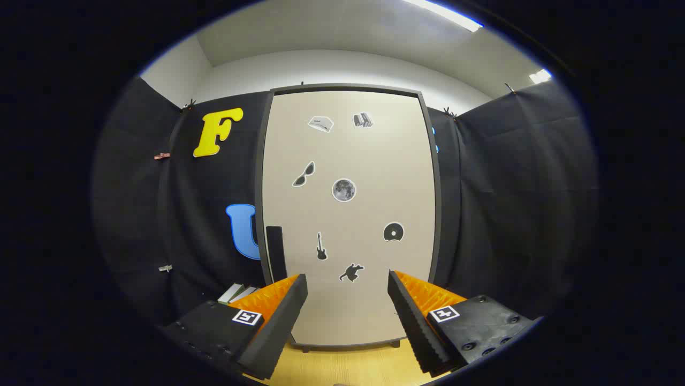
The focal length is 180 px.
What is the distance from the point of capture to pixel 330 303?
0.309 m

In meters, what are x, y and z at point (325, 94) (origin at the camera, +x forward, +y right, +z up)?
(0.316, -0.048, 0.263)

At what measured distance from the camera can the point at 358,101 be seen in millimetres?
320

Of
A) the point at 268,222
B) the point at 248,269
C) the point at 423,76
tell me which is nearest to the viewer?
the point at 268,222

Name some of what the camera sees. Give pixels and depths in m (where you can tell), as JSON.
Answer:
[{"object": "bench", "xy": [342, 368]}, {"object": "closed cabinet door", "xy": [348, 214], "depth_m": 0.314}]

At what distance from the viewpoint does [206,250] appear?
2.120ft

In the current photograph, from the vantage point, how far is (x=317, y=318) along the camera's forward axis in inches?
12.12

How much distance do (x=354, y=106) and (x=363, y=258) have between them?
0.352 m

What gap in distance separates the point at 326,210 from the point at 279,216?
8.8cm

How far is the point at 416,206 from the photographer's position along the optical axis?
0.323m

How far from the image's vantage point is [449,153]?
3.211 ft

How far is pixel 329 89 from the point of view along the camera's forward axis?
32.0 centimetres

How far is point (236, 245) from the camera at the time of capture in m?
0.693

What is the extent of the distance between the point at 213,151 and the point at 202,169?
0.375 ft

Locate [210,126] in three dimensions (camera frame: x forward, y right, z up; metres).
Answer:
(0.638, -0.723, 0.445)

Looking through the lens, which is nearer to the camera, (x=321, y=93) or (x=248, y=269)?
(x=321, y=93)

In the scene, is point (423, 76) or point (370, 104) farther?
point (423, 76)

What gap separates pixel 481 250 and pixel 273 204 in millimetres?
1127
